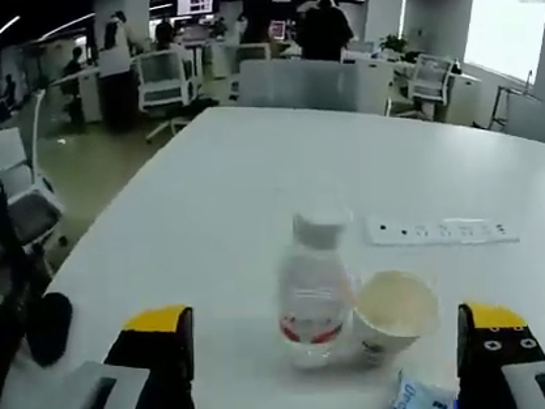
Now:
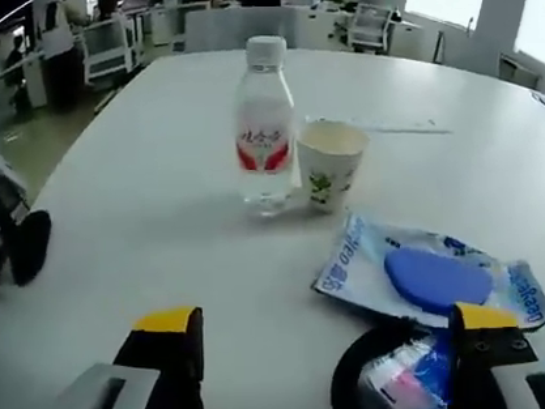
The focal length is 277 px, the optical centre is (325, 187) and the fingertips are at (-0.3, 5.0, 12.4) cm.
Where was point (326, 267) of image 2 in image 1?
out of view
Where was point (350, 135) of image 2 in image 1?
[412, 297]
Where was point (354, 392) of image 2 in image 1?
out of view
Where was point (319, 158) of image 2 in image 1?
[375, 333]
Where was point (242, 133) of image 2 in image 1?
[284, 315]
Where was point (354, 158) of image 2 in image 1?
[413, 339]
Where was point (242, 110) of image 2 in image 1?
[287, 280]
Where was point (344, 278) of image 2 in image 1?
out of view
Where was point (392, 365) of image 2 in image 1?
out of view
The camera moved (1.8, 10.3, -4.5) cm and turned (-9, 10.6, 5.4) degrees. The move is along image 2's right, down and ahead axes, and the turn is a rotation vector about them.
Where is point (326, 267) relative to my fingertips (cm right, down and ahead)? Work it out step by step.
In image 1: out of view, so can't triangulate
Estimated depth ≈ 21.9 cm
Right of the camera ≈ 0.1 cm
Down from the camera ≈ 6.5 cm
Offset = (right, down, depth) - fingertips = (0.1, 6.5, 21.9) - (-0.3, 5.0, 12.4) = (0.4, 1.5, 9.5) cm
Between the fingers? no
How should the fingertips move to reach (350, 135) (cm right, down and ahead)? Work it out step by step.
In image 1: (412, 297)
Lens distortion: large, but it has little effect on this depth
With the camera's turn undone = (412, 297) rotated by (9, -10.6, -5.4) degrees = (363, 240)
Disparity in y = 240 - 135 = 105 px
Pixels from centre = 240 - 187 = 53 px
Depth = (focal length × move down - pixels from centre × move ahead) / disparity = (277 × 10.3 - 53 × (-4.5)) / 105 = (2853.1 - (-238.5)) / 105 = 3091.6 / 105 = 29.4 cm
Right of the camera ≈ 2.8 cm
Down from the camera ≈ -5.7 cm
Offset = (right, down, depth) - fingertips = (2.8, -5.7, 29.4) - (-0.3, 5.0, 12.4) = (3.1, -10.7, 17.0) cm
Between the fingers? no
